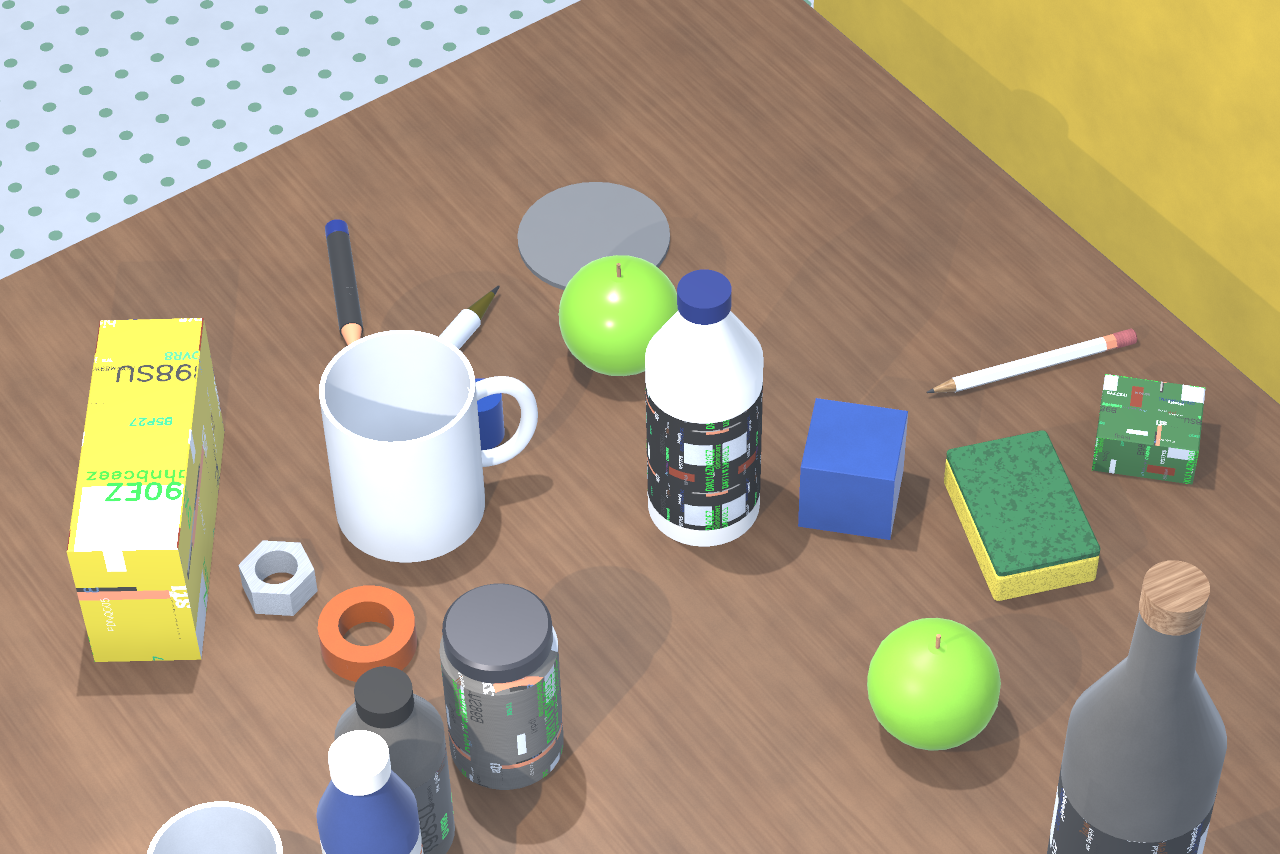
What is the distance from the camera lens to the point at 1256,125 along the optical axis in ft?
6.08

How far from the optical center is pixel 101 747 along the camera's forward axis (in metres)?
1.65

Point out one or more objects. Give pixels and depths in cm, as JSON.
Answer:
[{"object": "cube", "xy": [852, 468], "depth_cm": 170.0}]

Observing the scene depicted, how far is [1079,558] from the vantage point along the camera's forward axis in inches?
66.55

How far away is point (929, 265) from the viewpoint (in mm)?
1884

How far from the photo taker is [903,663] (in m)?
1.60

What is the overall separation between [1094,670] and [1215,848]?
0.431ft

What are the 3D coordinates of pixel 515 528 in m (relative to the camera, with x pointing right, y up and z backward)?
(-0.074, -0.060, -1.745)

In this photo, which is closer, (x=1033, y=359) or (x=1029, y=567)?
(x=1029, y=567)

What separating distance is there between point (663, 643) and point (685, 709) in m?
0.05

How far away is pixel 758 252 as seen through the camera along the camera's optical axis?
1894 millimetres

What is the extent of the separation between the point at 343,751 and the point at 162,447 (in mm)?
287

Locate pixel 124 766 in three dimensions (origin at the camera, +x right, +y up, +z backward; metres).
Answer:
(-0.287, -0.189, -1.636)

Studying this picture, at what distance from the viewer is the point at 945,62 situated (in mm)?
2127

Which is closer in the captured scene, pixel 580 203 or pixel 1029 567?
pixel 1029 567

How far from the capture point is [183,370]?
5.560ft

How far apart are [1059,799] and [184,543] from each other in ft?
1.67
